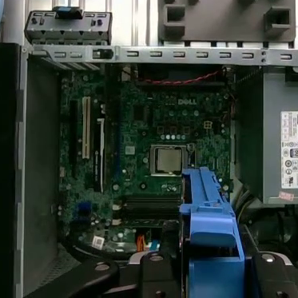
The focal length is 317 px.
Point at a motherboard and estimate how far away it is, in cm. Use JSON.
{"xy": [164, 146], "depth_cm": 44.7}
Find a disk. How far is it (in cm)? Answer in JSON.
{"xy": [208, 230], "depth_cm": 11.9}
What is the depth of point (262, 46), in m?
0.479
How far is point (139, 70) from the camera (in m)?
0.325
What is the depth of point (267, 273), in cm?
9.9
